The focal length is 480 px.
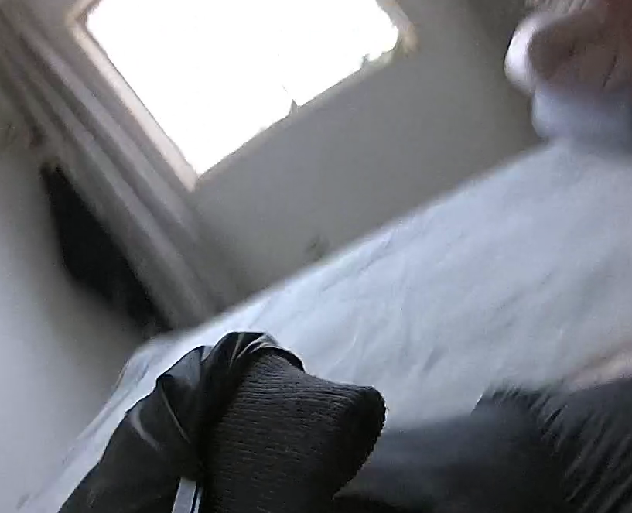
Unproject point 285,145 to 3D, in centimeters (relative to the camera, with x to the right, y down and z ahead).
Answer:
(-13.3, -54.5, 228.2)

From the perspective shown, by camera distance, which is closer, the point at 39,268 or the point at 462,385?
the point at 462,385

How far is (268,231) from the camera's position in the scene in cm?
238.8

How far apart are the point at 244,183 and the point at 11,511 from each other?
180.3 centimetres

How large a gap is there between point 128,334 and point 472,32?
2.261 m

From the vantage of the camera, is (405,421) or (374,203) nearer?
(405,421)

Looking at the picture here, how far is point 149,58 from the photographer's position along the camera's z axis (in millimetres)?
2320

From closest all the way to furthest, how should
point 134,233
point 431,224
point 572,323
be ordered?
point 572,323
point 431,224
point 134,233

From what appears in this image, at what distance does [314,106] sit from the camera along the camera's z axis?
7.285ft

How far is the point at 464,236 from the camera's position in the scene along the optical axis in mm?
914

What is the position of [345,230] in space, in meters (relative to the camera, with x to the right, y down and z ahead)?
(0.144, -0.130, 2.332)

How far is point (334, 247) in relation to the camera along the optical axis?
236.0 cm

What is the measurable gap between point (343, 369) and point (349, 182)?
5.503 feet

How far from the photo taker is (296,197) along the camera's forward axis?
2332 millimetres

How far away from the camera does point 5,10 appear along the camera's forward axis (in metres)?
2.070

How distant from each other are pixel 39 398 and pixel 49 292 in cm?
56.3

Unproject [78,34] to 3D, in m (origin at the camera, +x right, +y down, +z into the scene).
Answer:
(-1.240, -1.330, 2.249)

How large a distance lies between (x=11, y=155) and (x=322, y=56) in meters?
1.694

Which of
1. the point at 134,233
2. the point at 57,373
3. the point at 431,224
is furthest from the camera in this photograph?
the point at 134,233

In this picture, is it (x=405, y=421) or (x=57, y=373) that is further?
(x=57, y=373)

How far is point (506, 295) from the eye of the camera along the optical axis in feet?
2.015

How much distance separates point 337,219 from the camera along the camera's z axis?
232.5 cm

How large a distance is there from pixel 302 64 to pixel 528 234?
1.805m
